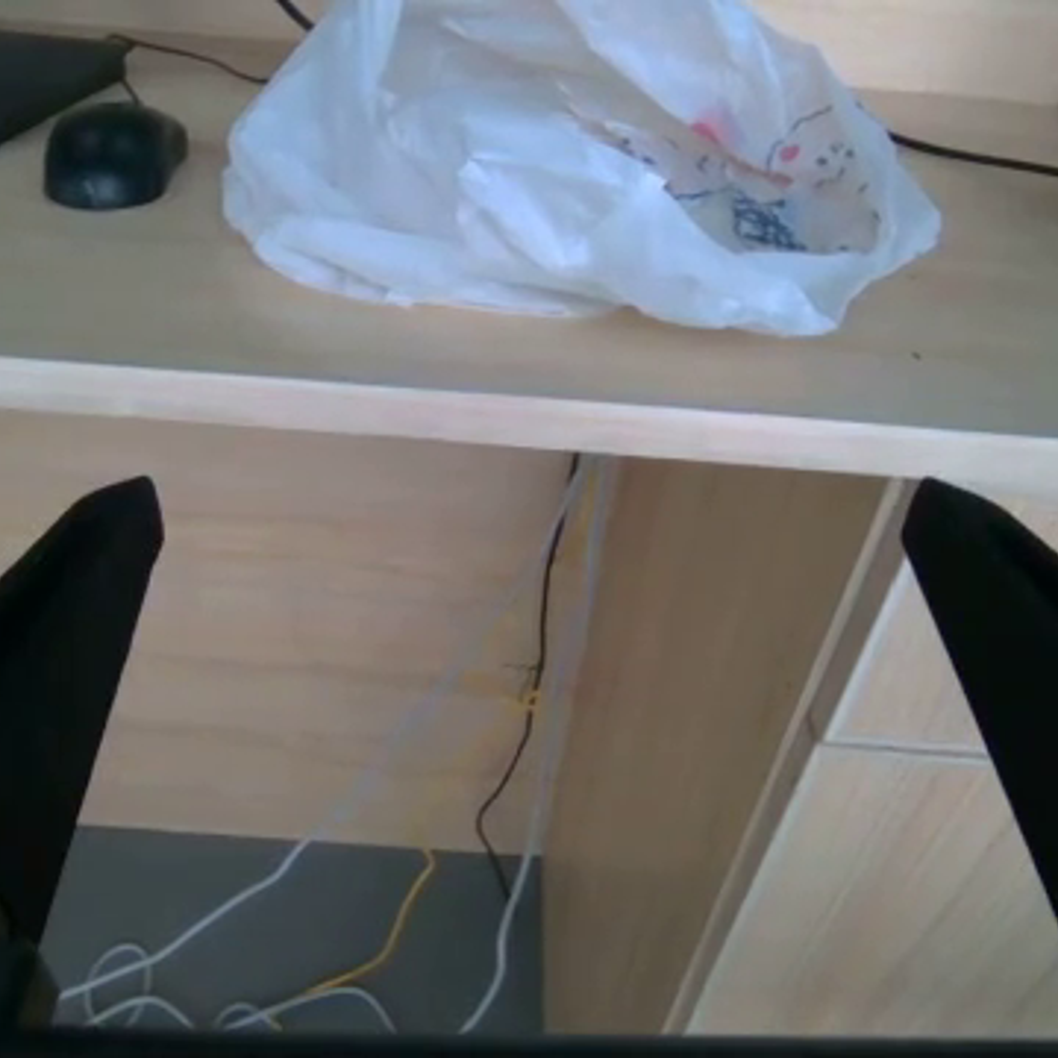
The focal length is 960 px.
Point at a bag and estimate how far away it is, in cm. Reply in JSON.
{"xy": [512, 157], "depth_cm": 28.2}
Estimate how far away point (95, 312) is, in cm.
32.7
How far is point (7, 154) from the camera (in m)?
0.454
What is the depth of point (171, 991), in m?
1.043
